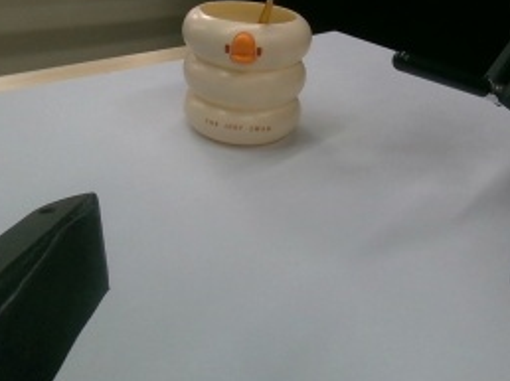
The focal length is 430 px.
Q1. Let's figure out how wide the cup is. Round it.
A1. 10cm.

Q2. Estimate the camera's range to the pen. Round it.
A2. 25cm.

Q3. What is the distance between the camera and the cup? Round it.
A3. 32cm.

